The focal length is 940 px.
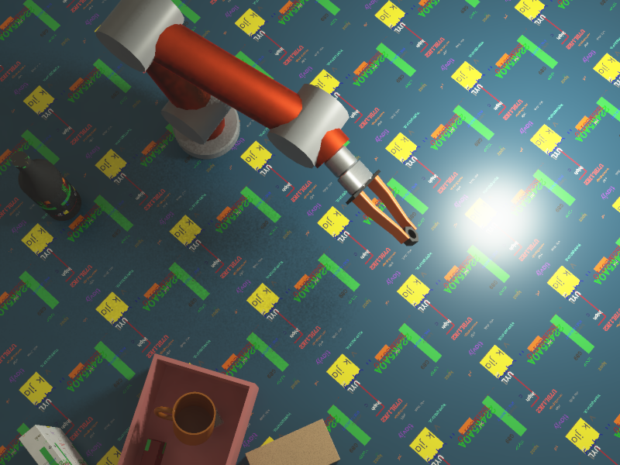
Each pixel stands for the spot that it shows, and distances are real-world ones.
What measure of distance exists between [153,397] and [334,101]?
2.234ft

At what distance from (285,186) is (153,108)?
33.6 centimetres

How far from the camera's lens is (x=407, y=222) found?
1.782m

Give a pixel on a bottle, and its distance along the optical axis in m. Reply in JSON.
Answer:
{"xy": [46, 187], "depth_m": 1.785}

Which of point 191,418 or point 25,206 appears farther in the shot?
point 25,206

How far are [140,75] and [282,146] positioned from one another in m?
0.464

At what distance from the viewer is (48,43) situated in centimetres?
207.0

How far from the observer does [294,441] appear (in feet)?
5.912

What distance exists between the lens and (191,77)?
1676 millimetres

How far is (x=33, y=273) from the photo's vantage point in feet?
6.395

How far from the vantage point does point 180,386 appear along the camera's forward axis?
189.0 cm

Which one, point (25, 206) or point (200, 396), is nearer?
point (200, 396)

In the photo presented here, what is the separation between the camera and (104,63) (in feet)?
6.752

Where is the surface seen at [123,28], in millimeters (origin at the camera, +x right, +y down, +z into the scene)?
(-318, -349, 1611)

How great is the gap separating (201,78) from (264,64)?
402 mm

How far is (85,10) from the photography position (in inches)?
82.22

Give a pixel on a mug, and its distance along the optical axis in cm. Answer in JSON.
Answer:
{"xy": [191, 418], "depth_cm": 182.8}

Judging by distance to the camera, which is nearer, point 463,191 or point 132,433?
point 132,433

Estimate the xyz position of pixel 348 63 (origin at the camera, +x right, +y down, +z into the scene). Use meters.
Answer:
(0.084, -0.369, 2.054)
